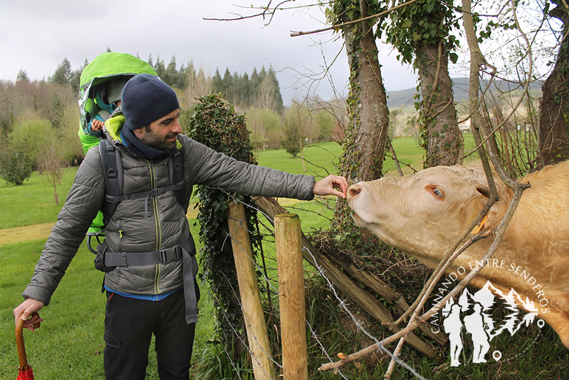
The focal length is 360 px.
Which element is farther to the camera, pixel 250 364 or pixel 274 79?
pixel 274 79

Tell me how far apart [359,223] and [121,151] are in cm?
161

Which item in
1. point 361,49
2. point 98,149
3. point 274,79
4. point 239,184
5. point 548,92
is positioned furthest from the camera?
point 274,79

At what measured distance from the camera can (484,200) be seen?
2365 mm

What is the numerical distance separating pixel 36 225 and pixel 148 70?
15.0 meters

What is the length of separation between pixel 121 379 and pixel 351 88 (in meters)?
3.65

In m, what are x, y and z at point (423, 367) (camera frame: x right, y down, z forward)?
(1.21, 1.54, 3.14)

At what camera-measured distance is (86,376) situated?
372 centimetres

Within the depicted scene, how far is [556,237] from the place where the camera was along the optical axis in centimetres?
230

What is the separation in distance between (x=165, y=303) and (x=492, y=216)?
7.08 feet

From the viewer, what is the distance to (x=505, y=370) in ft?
10.4

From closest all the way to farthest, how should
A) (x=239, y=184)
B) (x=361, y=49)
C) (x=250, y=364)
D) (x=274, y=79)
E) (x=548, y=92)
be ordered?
(x=239, y=184)
(x=250, y=364)
(x=361, y=49)
(x=548, y=92)
(x=274, y=79)

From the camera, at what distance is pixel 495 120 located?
20.5ft

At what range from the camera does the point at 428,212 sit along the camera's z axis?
7.96 ft

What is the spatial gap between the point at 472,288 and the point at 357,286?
1422 mm

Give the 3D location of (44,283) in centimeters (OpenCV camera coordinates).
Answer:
(-139, 54, 210)

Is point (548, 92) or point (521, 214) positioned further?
point (548, 92)

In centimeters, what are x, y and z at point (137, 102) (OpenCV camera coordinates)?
(-87, -52, 215)

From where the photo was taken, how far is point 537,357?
330 cm

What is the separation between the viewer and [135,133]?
2264 millimetres

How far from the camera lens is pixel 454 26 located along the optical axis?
4395mm

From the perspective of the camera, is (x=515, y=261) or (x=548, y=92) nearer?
(x=515, y=261)

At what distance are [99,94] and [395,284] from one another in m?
3.20
